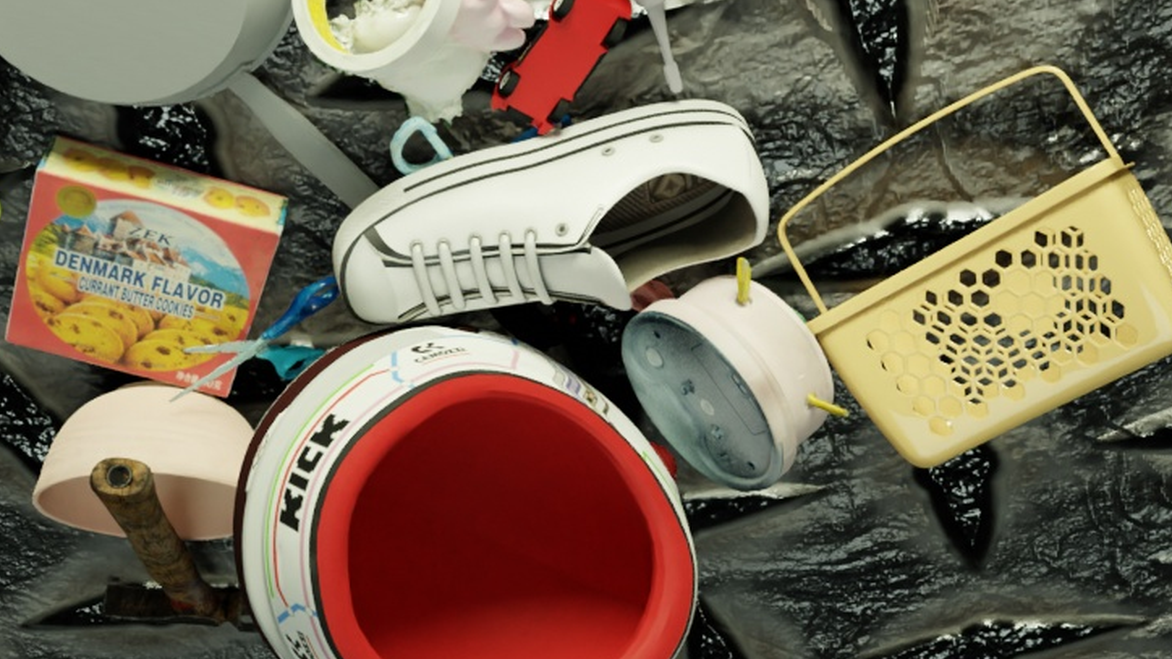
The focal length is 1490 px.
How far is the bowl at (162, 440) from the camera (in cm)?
95.4
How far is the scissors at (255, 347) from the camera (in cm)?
90.3
